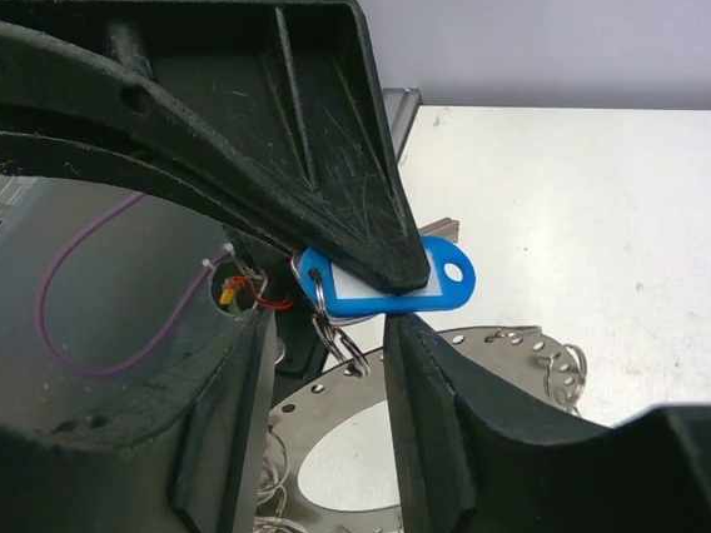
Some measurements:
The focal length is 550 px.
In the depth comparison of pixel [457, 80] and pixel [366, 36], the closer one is pixel [366, 36].
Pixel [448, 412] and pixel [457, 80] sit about 622 mm from each other.
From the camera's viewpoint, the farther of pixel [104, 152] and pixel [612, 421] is pixel [612, 421].
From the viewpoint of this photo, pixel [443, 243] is 152 mm away.
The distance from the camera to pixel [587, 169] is 542 mm.
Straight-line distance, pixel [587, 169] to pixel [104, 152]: 504 mm.
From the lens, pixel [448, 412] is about 79 mm away.
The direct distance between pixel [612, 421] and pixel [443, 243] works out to 317 mm.
